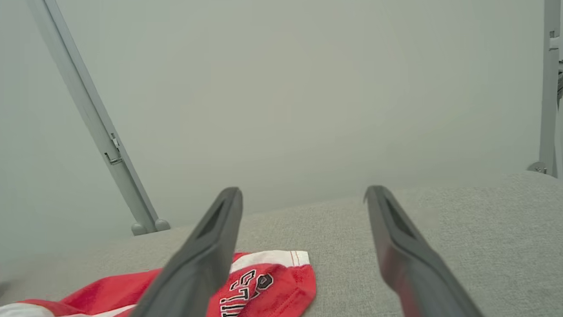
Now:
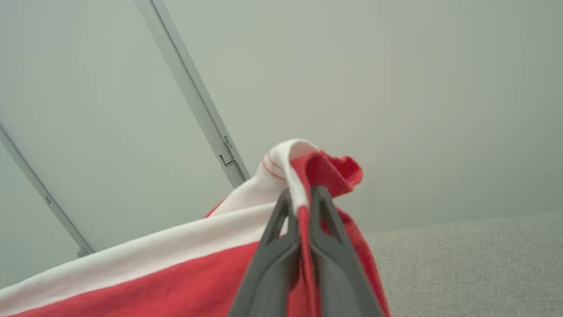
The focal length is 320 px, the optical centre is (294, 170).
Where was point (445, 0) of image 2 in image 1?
[309, 30]
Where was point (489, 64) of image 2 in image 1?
[342, 84]
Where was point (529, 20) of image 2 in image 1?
[367, 53]
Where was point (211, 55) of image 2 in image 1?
[102, 52]
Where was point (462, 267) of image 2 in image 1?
[304, 224]
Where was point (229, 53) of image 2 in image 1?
[121, 52]
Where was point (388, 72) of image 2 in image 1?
[266, 83]
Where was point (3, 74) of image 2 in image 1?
out of view
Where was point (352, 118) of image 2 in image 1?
[237, 121]
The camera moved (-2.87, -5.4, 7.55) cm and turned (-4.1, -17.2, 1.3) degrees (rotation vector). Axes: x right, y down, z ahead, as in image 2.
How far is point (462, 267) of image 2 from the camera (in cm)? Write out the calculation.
In image 1: (304, 224)
Lens distortion: small
With the camera's turn undone = (304, 224) rotated by (4.1, 17.2, -1.3) degrees = (405, 202)
Shift in y = 202 − 267 = -65 px
Pixels from centre = 202 − 170 = 32 px
Depth = (focal length × move down − pixels from centre × move ahead) / shift = (320 × (-5.4) − 32 × 7.55) / (-65) = (-1728 − 241.6) / (-65) = -1969.6 / (-65) = 30.3 cm
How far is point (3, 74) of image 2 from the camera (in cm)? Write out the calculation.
In image 1: out of view, so can't triangulate
Depth ≈ 94.4 cm
